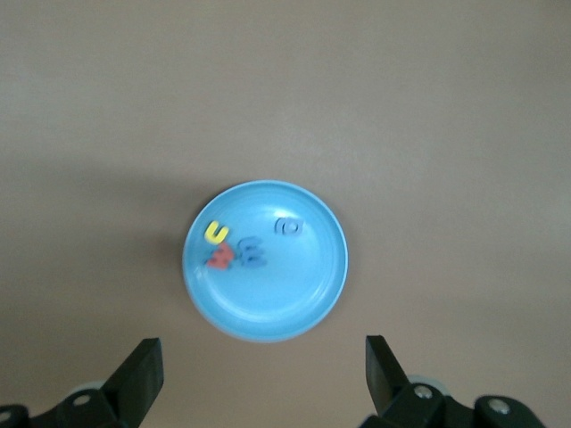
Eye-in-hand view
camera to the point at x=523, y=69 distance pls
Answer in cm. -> ~43.1 cm
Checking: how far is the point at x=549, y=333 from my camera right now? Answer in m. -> ~0.478 m
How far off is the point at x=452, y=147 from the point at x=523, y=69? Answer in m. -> ~0.131 m
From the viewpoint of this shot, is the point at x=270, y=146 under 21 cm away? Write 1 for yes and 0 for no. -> 0
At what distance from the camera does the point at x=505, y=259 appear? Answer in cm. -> ~46.0 cm
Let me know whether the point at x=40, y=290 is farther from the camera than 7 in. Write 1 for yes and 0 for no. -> 1
